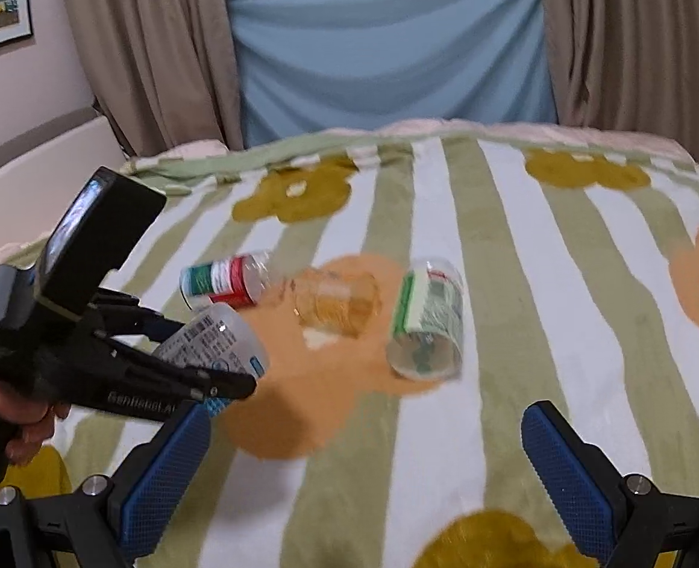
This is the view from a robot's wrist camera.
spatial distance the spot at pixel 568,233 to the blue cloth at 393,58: 90.6 centimetres
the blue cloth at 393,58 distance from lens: 103.3 centimetres
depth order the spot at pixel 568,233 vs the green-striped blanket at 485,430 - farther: the spot at pixel 568,233
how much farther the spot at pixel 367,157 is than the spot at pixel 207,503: 48.0 centimetres
